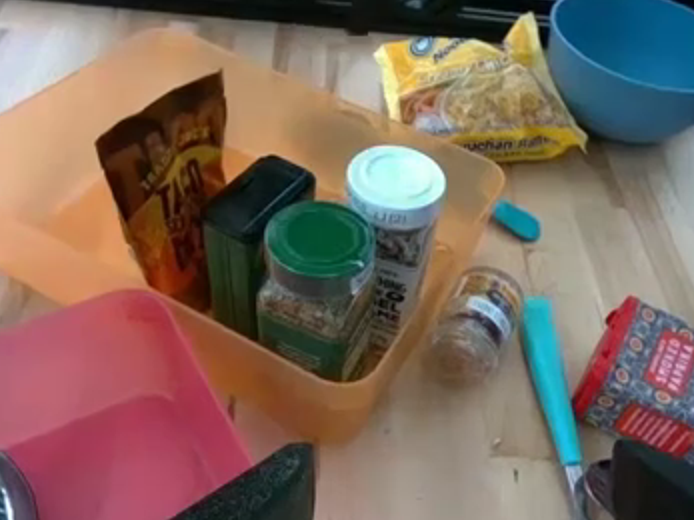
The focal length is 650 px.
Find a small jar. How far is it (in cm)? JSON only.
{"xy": [317, 289], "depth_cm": 25.5}
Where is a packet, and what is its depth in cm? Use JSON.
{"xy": [163, 147], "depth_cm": 29.0}
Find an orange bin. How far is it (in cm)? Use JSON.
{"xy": [15, 175], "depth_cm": 36.8}
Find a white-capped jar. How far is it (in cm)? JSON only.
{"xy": [393, 175], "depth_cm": 29.1}
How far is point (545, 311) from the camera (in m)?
0.382
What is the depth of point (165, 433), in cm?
31.9
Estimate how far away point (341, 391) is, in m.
0.278
